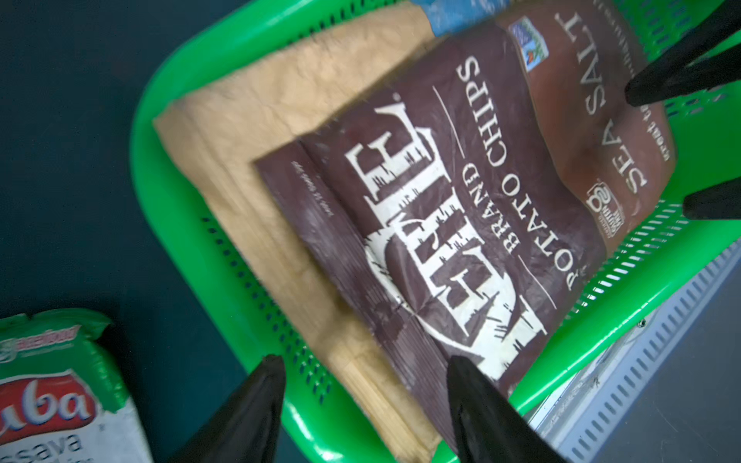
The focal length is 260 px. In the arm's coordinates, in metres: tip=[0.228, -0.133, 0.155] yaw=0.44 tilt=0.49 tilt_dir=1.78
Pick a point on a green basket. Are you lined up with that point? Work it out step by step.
Green basket: at (670, 248)
Spot straight below the gripper: (359, 335)
Error right in the picture ≈ 0.213 m
Error up in the picture ≈ 0.036 m
Picture right, in the arm's axes = (cos(yaw), sin(yaw)) = (cos(0.44), sin(0.44)) = (0.905, 0.426)
Picture up, in the arm's axes = (-sin(yaw), cos(yaw)) = (-0.426, 0.905)
Move = error right × picture right + error up × picture up = 0.213 × (0.905, 0.426) + 0.036 × (-0.426, 0.905) = (0.177, 0.123) m
Target = tip + move = (0.228, -0.133) + (0.177, 0.123) = (0.405, -0.010) m
Length of the move = √(0.177² + 0.123²) = 0.216 m
Lined up (within 0.02 m)? 0.216 ≥ 0.02, so no
